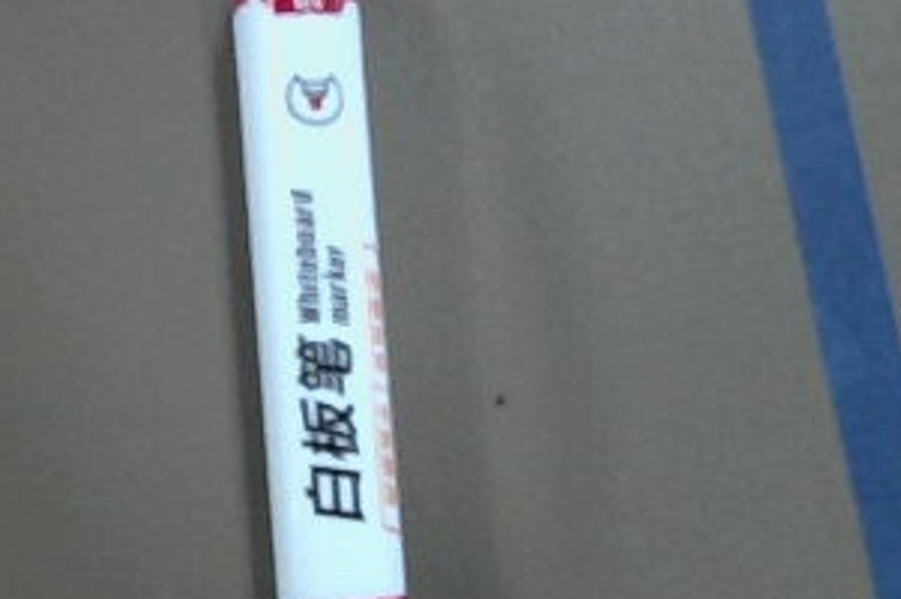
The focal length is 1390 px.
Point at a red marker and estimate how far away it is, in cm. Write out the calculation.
Position in the image: (297, 10)
Edge pixels: (271, 485), (393, 475)
Size in the image = sqrt((393 - 271)**2 + (485 - 475)**2) = 122 px
Physical size ~ 1.4 cm
Distance from the camera = focal length * physical size / size in the image = 1390 * 1.4 / 122 = 16.0 cm
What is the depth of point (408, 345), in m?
0.175
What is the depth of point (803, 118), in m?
0.178
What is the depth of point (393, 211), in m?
0.178
